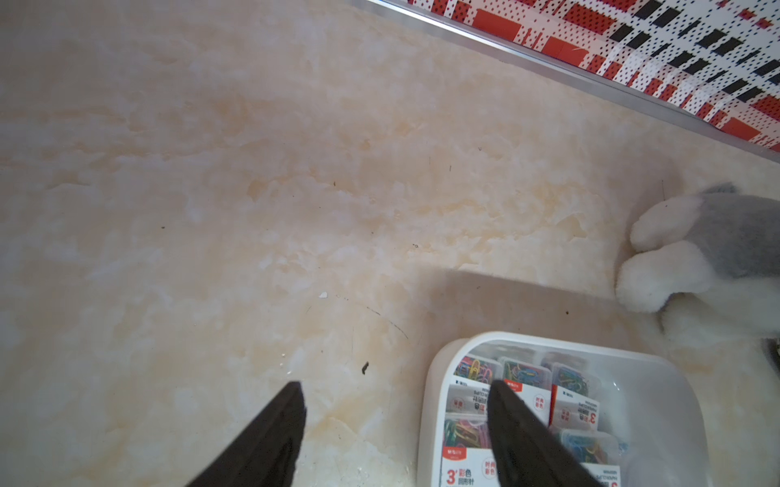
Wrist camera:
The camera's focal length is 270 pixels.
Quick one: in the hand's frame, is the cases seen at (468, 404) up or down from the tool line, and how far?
It's 12.8 centimetres down in the gripper's frame.

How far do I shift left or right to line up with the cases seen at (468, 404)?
Looks like 6.2 centimetres right.

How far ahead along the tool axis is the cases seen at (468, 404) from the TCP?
8.3 centimetres ahead.

